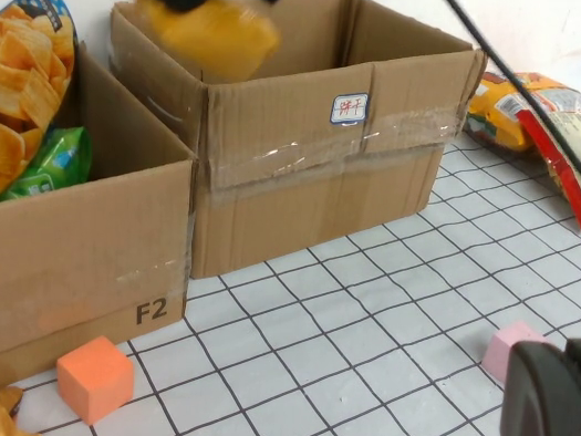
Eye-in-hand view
the snack located at (214, 29) or pixel (197, 350) nearer to camera Answer: Checking the snack located at (214, 29) against pixel (197, 350), the one with less depth is the snack located at (214, 29).
What distance separates pixel (9, 411) from the snack located at (214, 29)? Answer: A string stretched from pixel (9, 411) to the snack located at (214, 29) would measure 27.1 cm.
Give me the range from the camera to pixel (9, 411). Answer: Pixel (9, 411) has a depth from the camera of 42.8 cm.
When you look at this photo, can you tell me which of the two, pixel (558, 20) or pixel (288, 85), is positioned farther away from the camera that took it? Answer: As for pixel (558, 20) and pixel (288, 85), the farther away is pixel (558, 20).
